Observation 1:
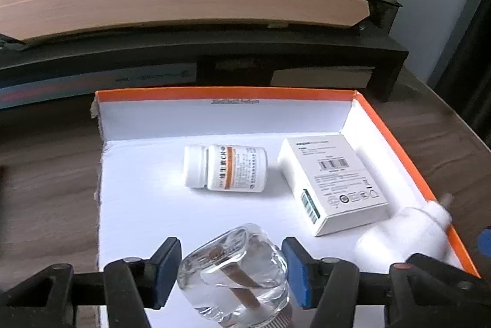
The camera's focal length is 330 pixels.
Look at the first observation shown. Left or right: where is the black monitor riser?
left
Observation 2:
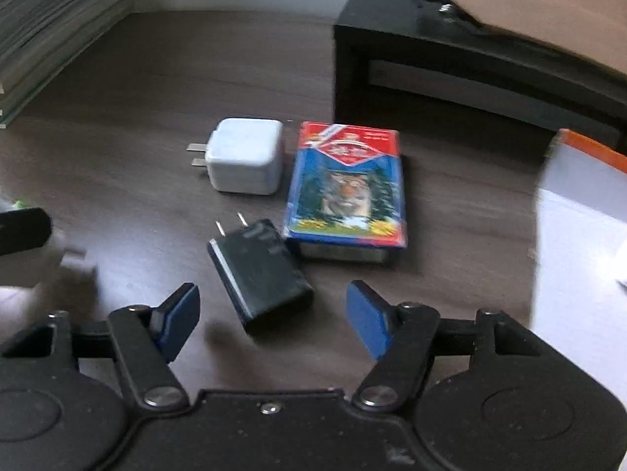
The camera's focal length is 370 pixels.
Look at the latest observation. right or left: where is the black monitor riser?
right
